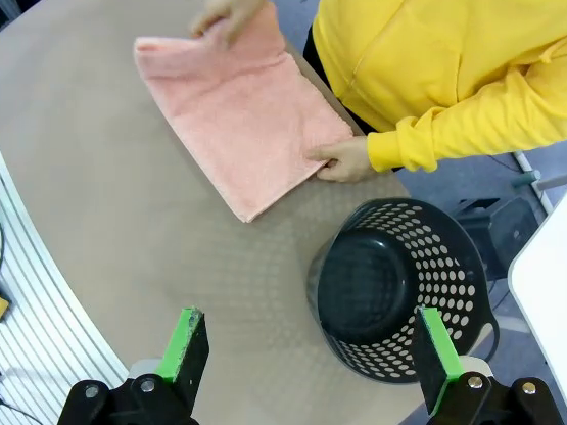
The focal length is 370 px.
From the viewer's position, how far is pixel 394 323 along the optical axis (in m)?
0.619

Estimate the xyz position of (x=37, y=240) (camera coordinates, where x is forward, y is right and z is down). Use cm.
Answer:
(69.9, -55.1, 5.9)

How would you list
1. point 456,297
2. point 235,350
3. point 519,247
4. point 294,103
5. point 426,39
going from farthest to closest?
point 519,247 > point 294,103 > point 235,350 > point 456,297 > point 426,39

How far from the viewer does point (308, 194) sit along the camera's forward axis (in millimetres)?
645

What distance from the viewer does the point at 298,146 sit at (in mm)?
647

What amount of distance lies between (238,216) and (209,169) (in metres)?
0.094

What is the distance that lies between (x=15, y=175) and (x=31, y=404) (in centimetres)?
52.7

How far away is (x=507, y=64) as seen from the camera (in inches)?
16.11

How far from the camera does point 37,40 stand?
62.1cm

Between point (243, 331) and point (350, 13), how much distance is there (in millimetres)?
547

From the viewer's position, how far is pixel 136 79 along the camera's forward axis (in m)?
0.635

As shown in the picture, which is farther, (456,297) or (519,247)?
(519,247)

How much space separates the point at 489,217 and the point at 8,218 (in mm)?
1495

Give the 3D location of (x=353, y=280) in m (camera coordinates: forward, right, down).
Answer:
(0.631, 0.123, 0.118)

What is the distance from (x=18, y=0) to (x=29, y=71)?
3.700 ft

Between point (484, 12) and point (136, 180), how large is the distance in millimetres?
588

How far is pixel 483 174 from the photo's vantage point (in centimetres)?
169.2

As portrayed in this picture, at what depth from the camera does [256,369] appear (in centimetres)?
59.2

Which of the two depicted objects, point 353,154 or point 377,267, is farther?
point 377,267

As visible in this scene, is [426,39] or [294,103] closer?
[426,39]

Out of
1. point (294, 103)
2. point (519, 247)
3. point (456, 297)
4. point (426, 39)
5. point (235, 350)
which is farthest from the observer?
point (519, 247)

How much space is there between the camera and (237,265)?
0.612 m

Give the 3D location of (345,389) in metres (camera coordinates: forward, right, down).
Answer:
(0.604, 0.110, 0.317)
